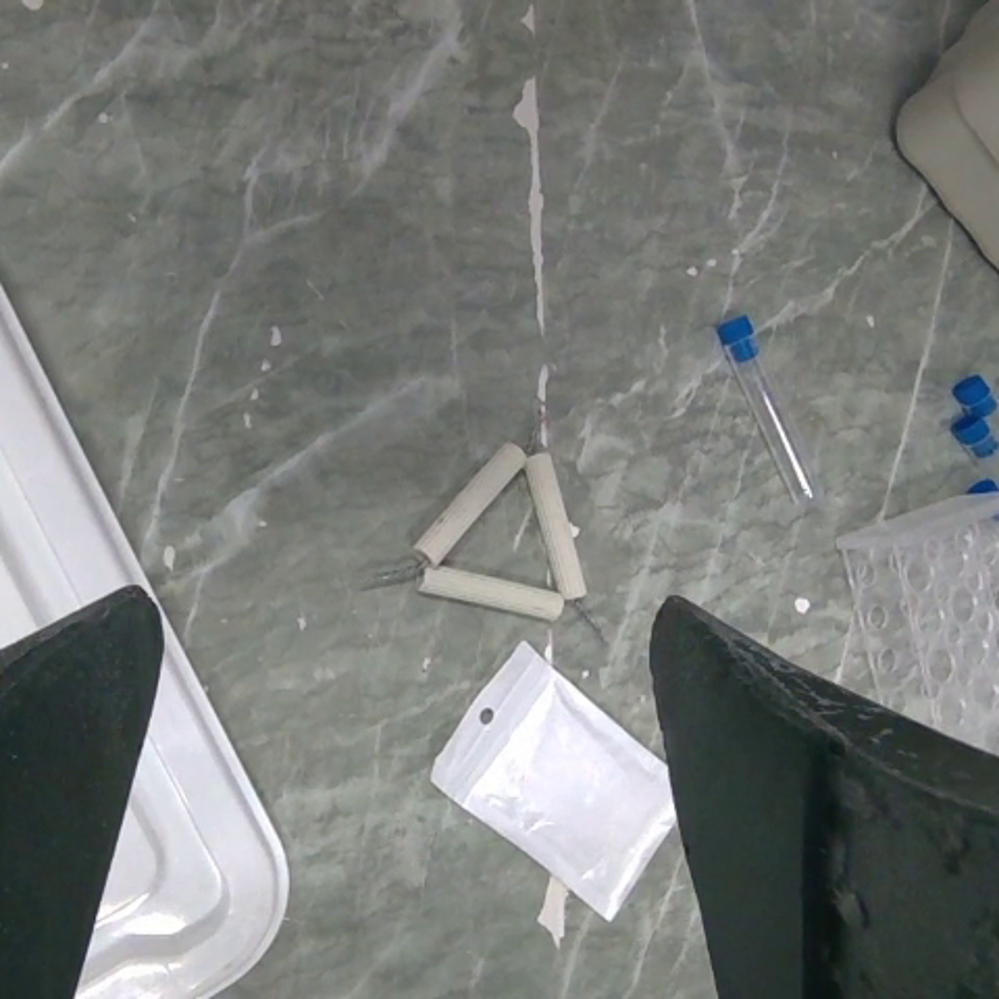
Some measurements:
Prompt: Taking image rows numbered from the bottom, is the row of the white packet near (554, 775) minus the row of the triangle near (506, 542) positive or negative?
Response: negative

Prompt: If this photo were mirrored left-to-right, would the white packet near (554, 775) appear on the left or right of the blue-capped tube near (766, 406)?
Response: right

Prompt: If you crop this photo from the bottom edge upward, is the triangle near (506, 542) the last of the two to be cut away, compared with the white packet near (554, 775)?
Response: yes

Prompt: Which way, left or right, should the view swing so the shot moves off the blue-capped tube near (766, 406) and onto the white packet near (554, 775)?
Response: left

